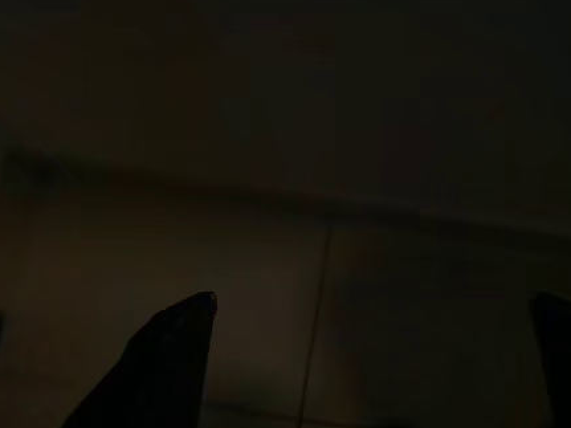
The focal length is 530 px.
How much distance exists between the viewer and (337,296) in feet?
2.078

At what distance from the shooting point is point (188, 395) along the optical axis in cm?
8.7

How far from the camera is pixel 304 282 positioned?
0.646 m

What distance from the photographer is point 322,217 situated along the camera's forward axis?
67.2 centimetres

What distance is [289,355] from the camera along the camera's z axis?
24.54 inches
